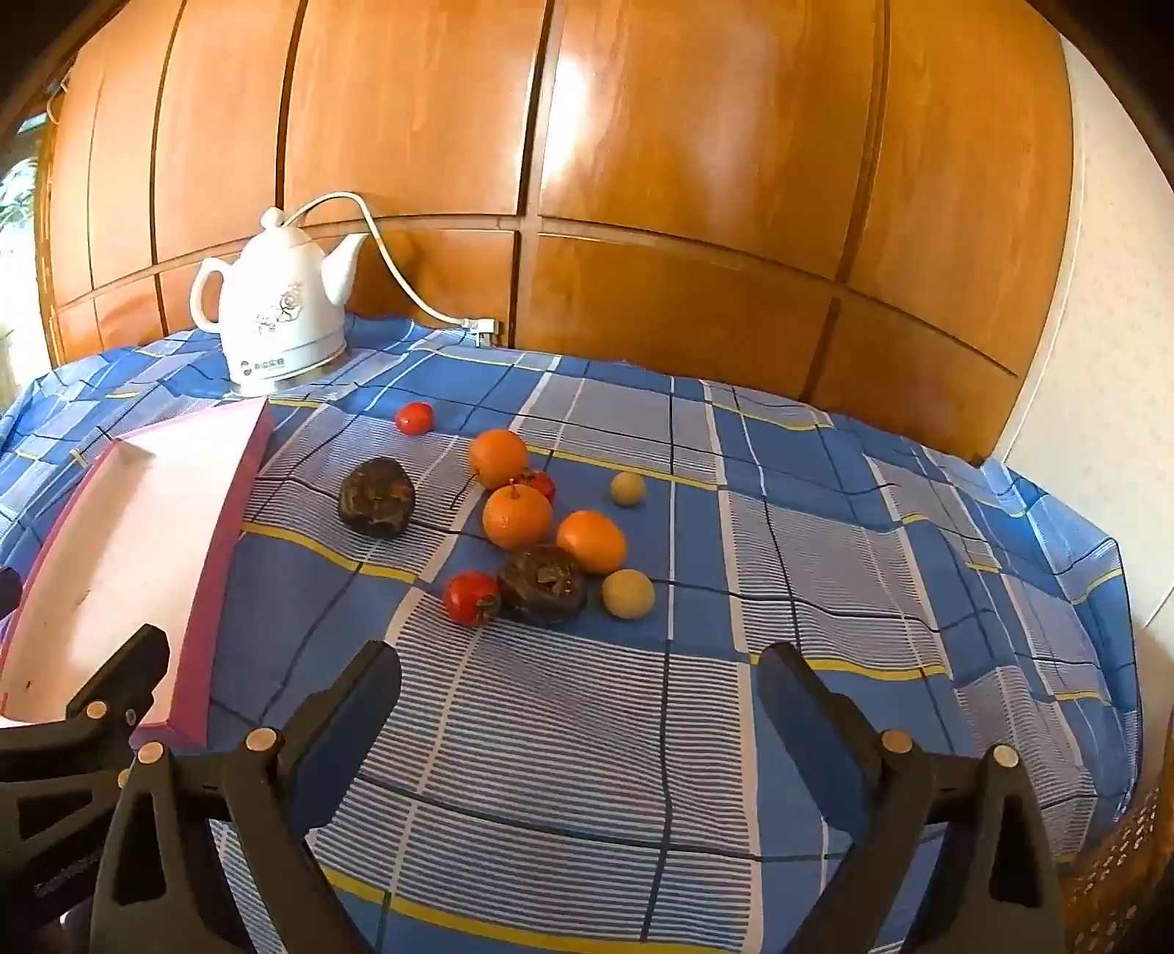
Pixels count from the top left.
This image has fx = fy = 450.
Do you know how wide the red tomato at (470, 594) is? Answer: Approximately 2.8 cm.
How far away does the red tomato at (470, 594) sit from the point where this was shot? Answer: Approximately 20.6 cm.
Would you say the dark wrinkled fruit at (376, 498) or the white kettle at (283, 296) is farther from the camera? Answer: The white kettle.
The dark wrinkled fruit at (376, 498) from the white kettle at (283, 296), distance? Answer: Approximately 28.4 cm.
